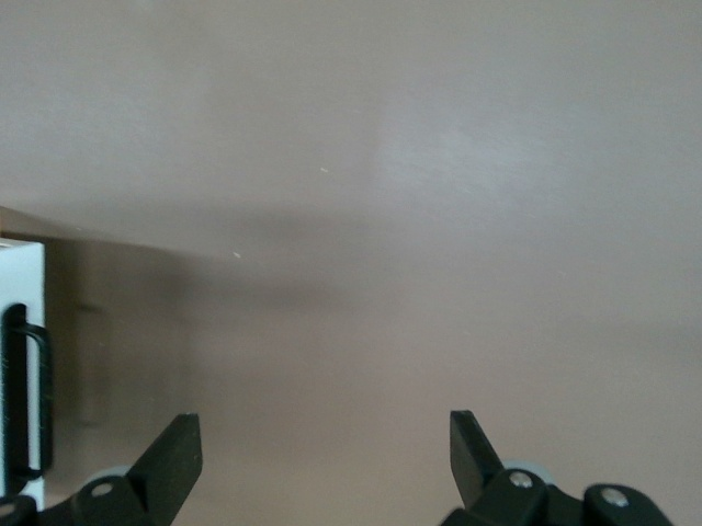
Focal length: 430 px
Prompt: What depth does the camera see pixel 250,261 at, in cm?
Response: Its depth is about 53 cm.

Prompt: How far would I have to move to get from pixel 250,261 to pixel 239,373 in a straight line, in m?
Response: Around 0.15 m, point to point.

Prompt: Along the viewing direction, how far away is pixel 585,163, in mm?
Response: 486 mm from the camera.

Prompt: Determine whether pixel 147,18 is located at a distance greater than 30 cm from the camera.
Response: Yes.

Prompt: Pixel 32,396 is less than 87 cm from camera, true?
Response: Yes.

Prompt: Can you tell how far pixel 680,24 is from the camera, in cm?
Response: Around 45 cm.

